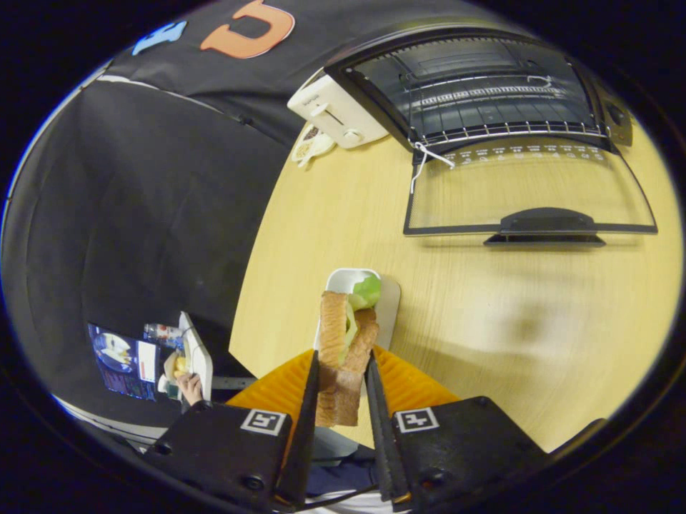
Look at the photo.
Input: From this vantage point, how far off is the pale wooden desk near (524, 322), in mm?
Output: ~148 millimeters
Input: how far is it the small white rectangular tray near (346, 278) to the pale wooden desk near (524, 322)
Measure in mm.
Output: ~216 millimeters
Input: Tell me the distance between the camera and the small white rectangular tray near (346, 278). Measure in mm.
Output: ~300 millimeters
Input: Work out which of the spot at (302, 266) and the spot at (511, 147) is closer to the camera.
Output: the spot at (511, 147)
